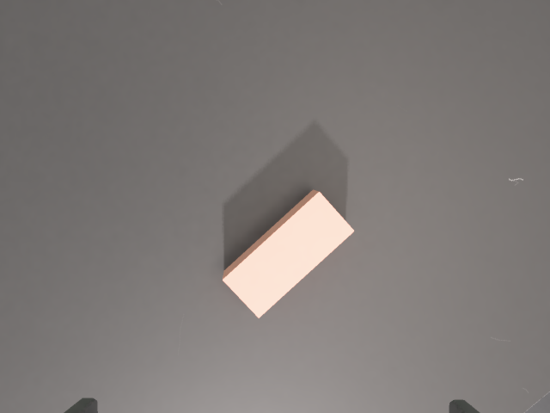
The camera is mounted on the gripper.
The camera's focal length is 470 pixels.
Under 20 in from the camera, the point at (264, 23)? yes
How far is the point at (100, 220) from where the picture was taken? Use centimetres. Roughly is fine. 27 cm
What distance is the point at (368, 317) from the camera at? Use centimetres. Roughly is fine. 29 cm
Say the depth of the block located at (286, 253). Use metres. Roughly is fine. 0.26 m
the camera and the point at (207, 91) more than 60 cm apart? no
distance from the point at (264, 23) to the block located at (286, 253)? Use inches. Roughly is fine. 5 in
